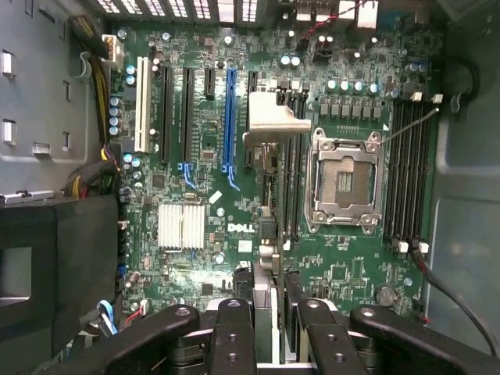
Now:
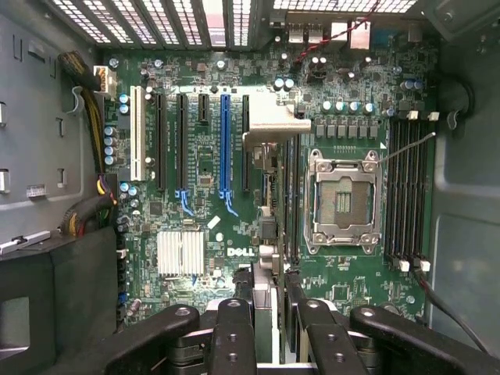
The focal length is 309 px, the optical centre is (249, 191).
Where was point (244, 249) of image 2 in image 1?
[244, 225]
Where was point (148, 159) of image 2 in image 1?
[153, 131]
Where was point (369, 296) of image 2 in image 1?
[367, 277]
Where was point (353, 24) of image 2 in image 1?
[361, 1]
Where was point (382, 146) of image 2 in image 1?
[385, 128]
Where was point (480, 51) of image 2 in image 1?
[486, 32]
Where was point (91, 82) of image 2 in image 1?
[99, 47]
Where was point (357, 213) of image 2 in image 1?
[358, 193]
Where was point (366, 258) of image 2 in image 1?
[366, 238]
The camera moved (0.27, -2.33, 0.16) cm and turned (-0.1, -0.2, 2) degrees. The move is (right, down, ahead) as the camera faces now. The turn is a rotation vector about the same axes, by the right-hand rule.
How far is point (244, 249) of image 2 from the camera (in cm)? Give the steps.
In image 1: (244, 225)
Lens distortion: small
With the camera's turn undone = (244, 225) rotated by (0.1, 0.2, -2) degrees = (246, 225)
Parallax in y = 225 - 249 = -24 px
Pixels from centre = 225 - 191 = 34 px
Depth = (focal length * move down - pixels from centre * move ahead) / parallax = (309 * (-2.33) - 34 * 0.16) / (-24) = (-719.97 - 5.44) / (-24) = -725.41 / (-24) = 30.2 cm
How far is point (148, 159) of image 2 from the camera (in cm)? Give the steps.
In image 1: (153, 131)
Lens distortion: small
With the camera's turn undone = (153, 131) rotated by (0.1, 0.2, -2) degrees = (152, 134)
Parallax in y = 134 - 159 = -25 px
Pixels from centre = 134 - 191 = -57 px
Depth = (focal length * move down - pixels from centre * move ahead) / parallax = (309 * (-2.33) - (-57) * 0.16) / (-25) = (-719.97 - (-9.12)) / (-25) = -710.85 / (-25) = 28.4 cm
